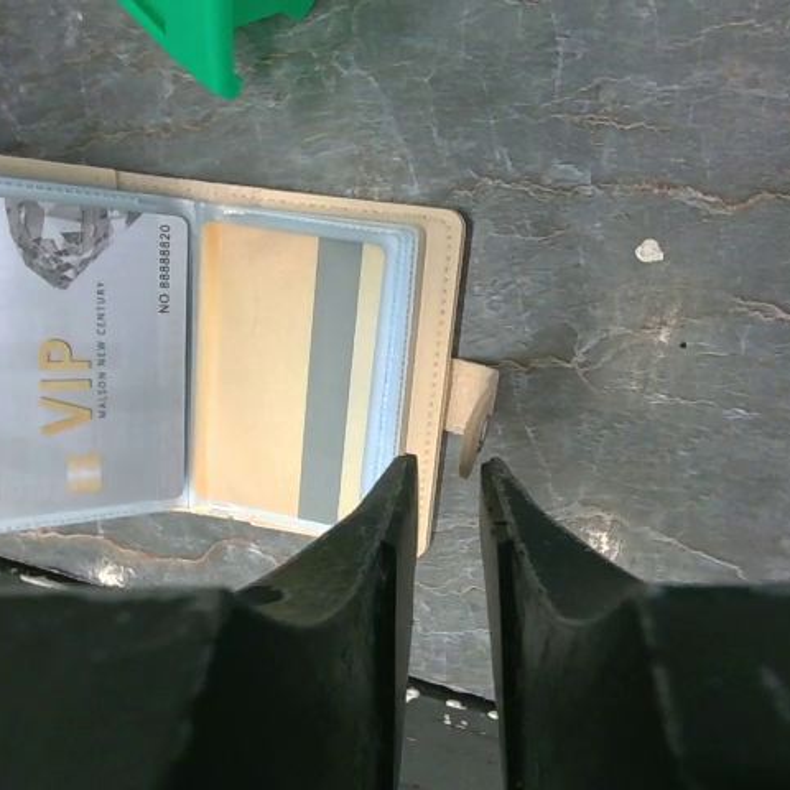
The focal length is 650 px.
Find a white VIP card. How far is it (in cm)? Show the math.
Location: (69, 288)
Edge pixels: (69, 203), (69, 512)
Size in pixels = 512 − 203 = 309 px
True size ≈ 8.6 cm
Distance from the camera = focal length × true size / size in pixels = 650 × 8.6 / 309 = 18.1 cm
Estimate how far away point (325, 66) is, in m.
0.17
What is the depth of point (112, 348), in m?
0.18
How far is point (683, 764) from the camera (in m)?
0.03
